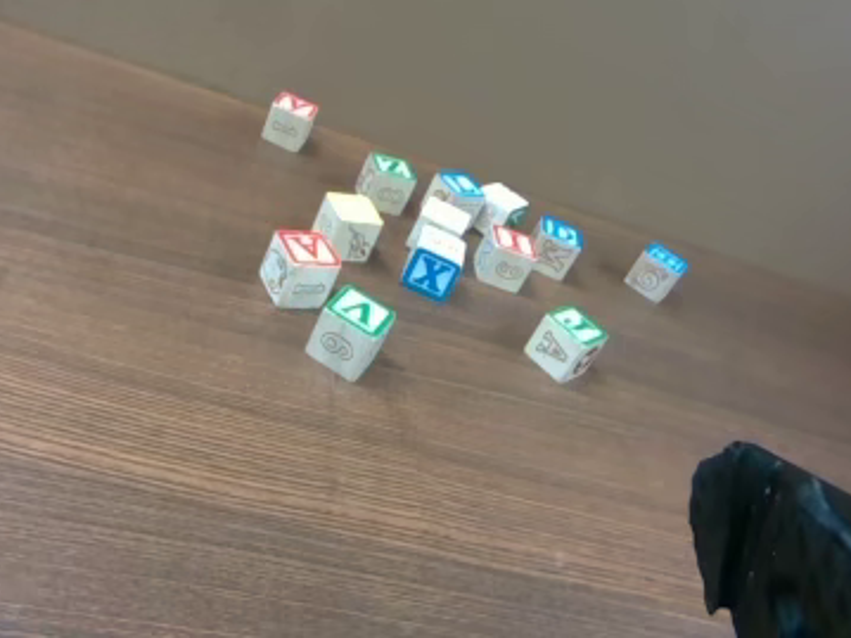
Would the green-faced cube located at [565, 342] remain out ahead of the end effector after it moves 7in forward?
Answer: Yes.
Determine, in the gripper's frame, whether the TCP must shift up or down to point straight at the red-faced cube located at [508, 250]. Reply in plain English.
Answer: For pointing at the red-faced cube located at [508, 250], the required vertical shift in the gripper's frame is down.
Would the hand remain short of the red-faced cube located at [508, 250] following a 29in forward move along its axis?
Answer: No.
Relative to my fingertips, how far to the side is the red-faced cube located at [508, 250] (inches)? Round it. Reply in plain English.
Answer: Compared with the fingertips, the red-faced cube located at [508, 250] sits off to the side by 4in right.
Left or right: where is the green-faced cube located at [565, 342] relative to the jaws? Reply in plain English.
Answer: The green-faced cube located at [565, 342] is positioned to the gripper's right.
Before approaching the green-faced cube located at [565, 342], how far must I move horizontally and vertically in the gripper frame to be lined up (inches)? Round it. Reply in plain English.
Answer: The sideways and vertical offset from the gripper's axis to the green-faced cube located at [565, 342] is 5in right and 7in down.
